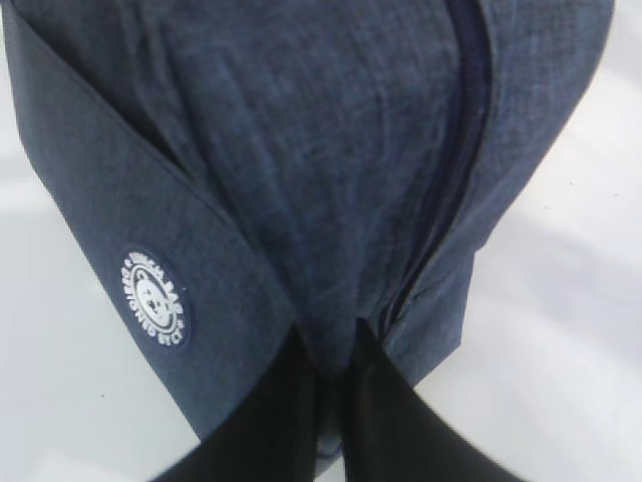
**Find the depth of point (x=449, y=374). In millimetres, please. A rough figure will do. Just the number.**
239

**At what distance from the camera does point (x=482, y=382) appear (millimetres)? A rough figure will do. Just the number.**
238

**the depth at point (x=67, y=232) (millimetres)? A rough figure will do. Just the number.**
269

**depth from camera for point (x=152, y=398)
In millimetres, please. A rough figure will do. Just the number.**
222

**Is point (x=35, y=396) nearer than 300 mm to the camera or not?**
yes

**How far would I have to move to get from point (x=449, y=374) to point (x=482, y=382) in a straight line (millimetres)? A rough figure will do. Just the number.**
15

